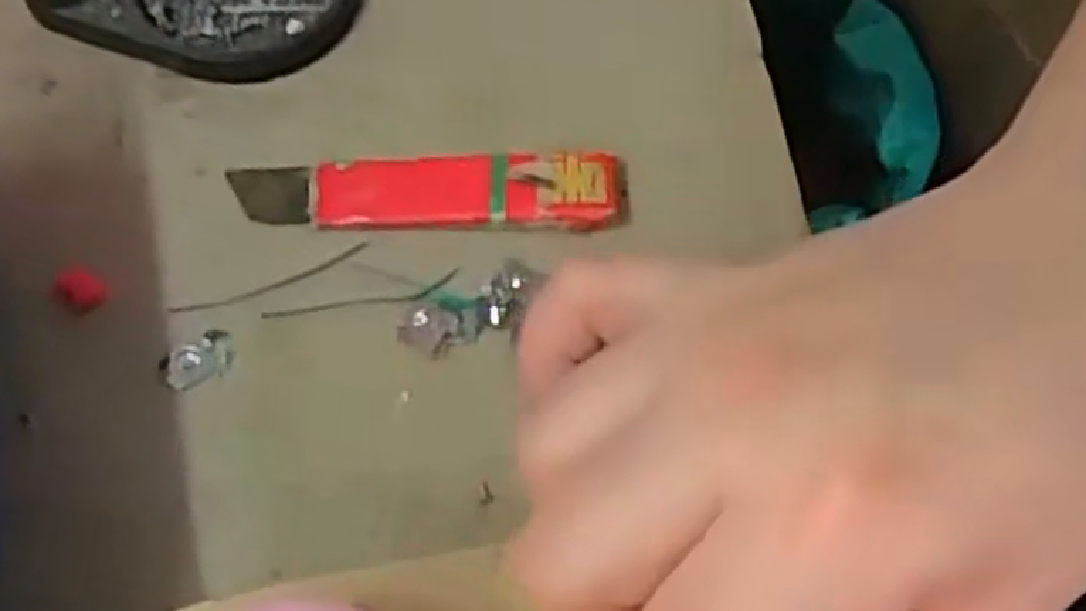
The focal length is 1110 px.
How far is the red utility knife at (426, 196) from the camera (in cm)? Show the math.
Edge pixels: (232, 191), (625, 191)
Actual span across the line of sight ~ 10.9 cm
Apparent span = 625 - 232 = 393 px
Depth = focal length * actual span / apparent span = 1110 * 10.9 / 393 = 30.8 cm
